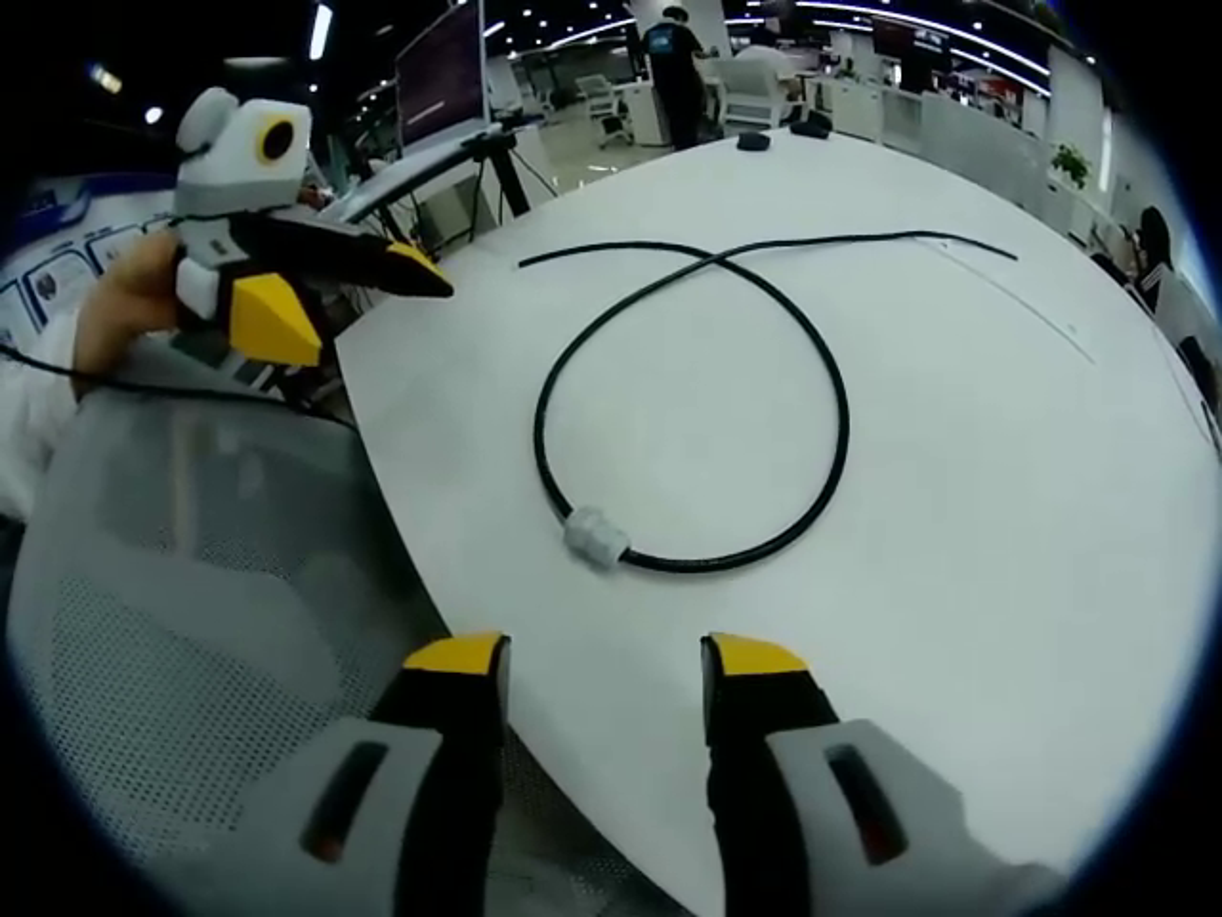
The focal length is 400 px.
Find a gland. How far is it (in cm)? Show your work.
Location: (592, 535)
Edge pixels: (569, 514), (618, 563)
Size in pixels = sqrt((618 - 569)^2 + (563 - 514)^2) = 69 px
Actual size: about 3.4 cm
Distance = focal length * actual size / size in pixels = 400 * 3.4 / 69 = 19.7 cm
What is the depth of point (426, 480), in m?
0.26
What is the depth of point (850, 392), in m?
0.22
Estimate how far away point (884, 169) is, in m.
0.47
